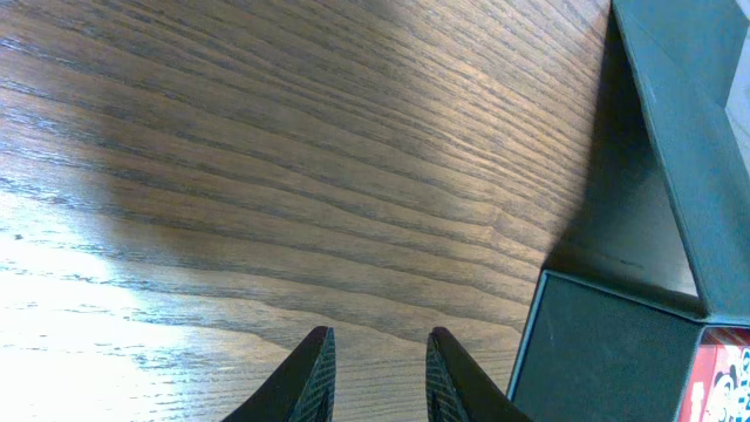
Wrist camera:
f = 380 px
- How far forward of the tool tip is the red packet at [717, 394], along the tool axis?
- 5.8 centimetres along the approach axis.
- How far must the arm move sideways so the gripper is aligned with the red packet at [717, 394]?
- Close to 17.0 centimetres right.
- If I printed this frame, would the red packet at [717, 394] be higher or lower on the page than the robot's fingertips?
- In the frame, the red packet at [717, 394] appears lower than the robot's fingertips.
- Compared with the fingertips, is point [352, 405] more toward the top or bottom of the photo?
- Point [352, 405] is nearer the bottom of the photo than the fingertips.
